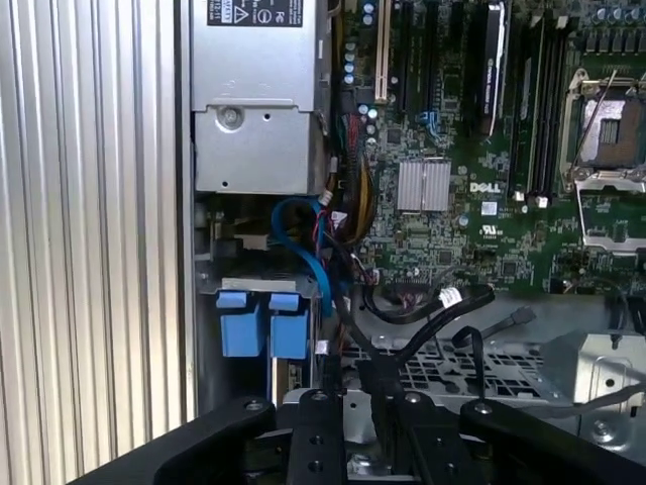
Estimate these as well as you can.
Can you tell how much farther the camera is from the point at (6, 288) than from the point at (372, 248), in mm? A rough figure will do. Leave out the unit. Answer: 55
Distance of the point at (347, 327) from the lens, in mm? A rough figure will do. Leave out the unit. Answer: 262
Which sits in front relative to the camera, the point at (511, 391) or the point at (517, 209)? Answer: point at (511, 391)
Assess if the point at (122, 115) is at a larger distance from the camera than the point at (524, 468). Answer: yes
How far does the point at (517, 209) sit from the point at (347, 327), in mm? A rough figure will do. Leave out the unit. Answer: 196
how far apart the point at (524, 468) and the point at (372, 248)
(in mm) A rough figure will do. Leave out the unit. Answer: 275
